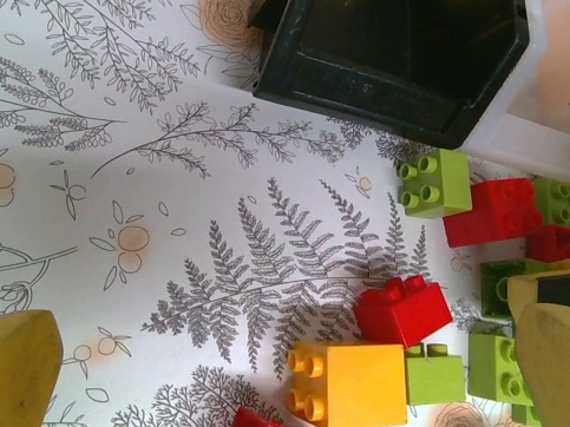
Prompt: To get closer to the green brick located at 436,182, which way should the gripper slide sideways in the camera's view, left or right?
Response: right

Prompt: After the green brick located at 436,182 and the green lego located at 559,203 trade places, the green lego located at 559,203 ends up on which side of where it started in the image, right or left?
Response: left

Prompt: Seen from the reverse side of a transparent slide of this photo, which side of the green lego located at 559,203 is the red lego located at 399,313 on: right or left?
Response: right

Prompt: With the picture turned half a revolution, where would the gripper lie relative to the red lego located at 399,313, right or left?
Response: right

